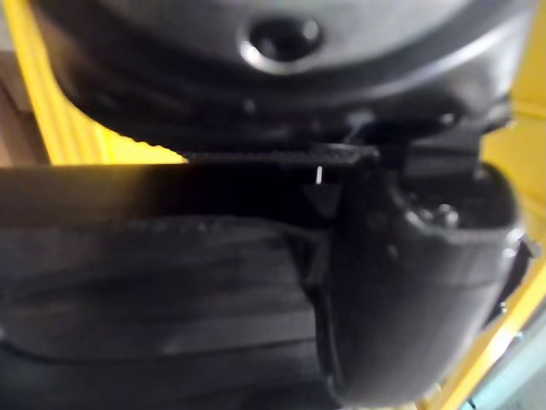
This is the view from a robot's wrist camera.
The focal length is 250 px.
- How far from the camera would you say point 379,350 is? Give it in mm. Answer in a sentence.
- Seen from the camera, point 379,350 lies at a depth of 60 millimetres.
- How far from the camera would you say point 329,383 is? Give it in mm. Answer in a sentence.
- Seen from the camera, point 329,383 lies at a depth of 72 millimetres.
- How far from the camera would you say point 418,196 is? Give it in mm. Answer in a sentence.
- Seen from the camera, point 418,196 lies at a depth of 49 millimetres.
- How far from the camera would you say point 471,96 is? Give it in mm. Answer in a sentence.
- Seen from the camera, point 471,96 lies at a depth of 50 millimetres.
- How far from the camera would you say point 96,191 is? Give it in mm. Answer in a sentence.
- Seen from the camera, point 96,191 lies at a depth of 65 millimetres.
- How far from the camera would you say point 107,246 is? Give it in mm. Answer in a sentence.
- Seen from the camera, point 107,246 lies at a depth of 61 millimetres.
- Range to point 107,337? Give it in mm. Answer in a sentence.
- The distance between the camera and point 107,337 comes out to 70 millimetres.
